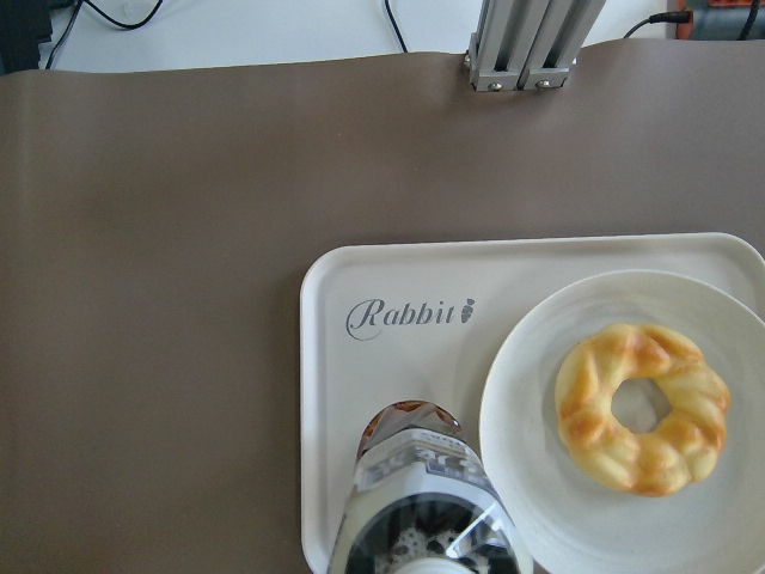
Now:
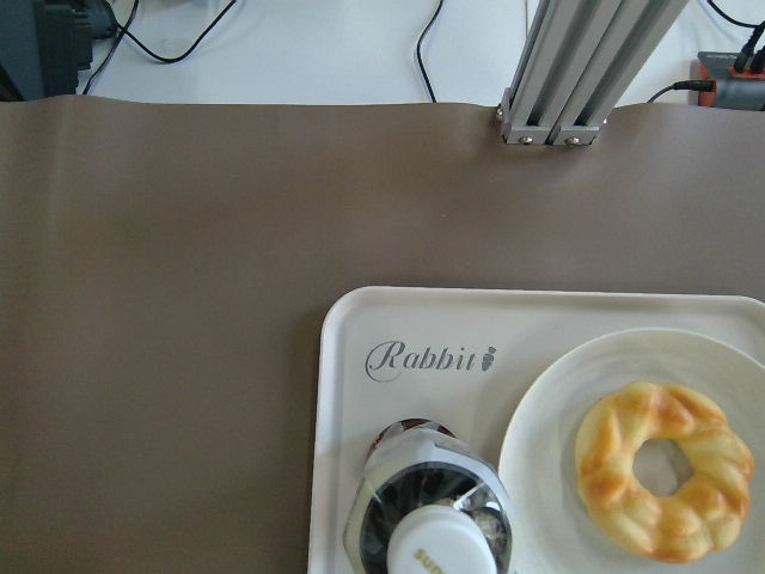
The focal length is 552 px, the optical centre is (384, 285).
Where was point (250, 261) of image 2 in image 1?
[225, 228]
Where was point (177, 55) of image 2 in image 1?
[139, 20]
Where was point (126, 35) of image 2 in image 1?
[84, 3]
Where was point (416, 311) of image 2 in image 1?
[394, 268]
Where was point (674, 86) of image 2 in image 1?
[650, 19]
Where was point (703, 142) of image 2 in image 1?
[677, 77]
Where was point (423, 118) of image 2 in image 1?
[391, 71]
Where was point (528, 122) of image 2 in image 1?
[496, 68]
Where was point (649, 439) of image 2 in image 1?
[627, 379]
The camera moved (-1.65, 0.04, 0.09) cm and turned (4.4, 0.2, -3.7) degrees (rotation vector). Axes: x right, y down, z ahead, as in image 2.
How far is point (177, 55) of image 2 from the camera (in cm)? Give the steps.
In image 1: (139, 20)
Lens distortion: small
Corrected for the turn = (139, 20) rotated by (-4.4, -0.2, 3.7) degrees = (161, 55)
Parallax in x = 161 - 177 = -16 px
Pixels from centre = 161 - 384 = -223 px
Depth = (focal length · move right - pixels from centre · move ahead) / parallax = (552 · (-1.65) - (-223) · 0.09) / (-16) = (-910.8 - (-20.07)) / (-16) = -890.73 / (-16) = 55.7 cm
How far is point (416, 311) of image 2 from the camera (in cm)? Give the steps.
In image 1: (394, 268)
Lens distortion: small
Corrected for the turn = (394, 268) rotated by (-4.4, -0.2, 3.7) degrees = (392, 311)
Parallax in x = 392 - 416 = -24 px
Pixels from centre = 392 - 384 = 8 px
Depth = (focal length · move right - pixels from centre · move ahead) / parallax = (552 · (-1.65) - 8 · 0.09) / (-24) = (-910.8 - 0.72) / (-24) = -911.52 / (-24) = 38.0 cm
